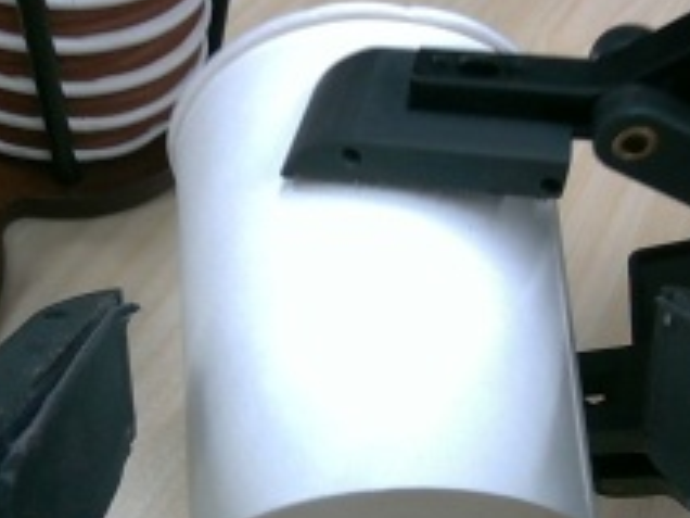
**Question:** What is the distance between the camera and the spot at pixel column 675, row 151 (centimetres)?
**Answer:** 8.6 centimetres

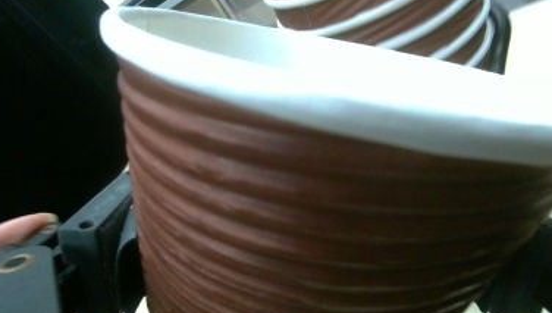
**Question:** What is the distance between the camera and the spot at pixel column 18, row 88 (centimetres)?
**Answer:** 108.2 centimetres

